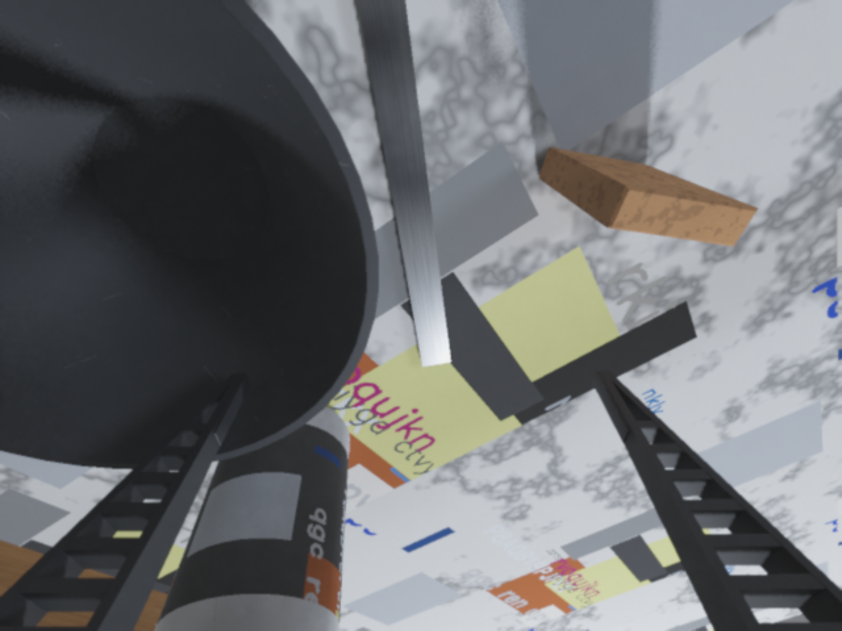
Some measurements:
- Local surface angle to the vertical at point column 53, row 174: 32 deg
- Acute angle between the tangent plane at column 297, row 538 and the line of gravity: 0 deg
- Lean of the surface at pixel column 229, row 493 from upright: 0 deg
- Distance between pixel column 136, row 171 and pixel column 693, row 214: 7 in
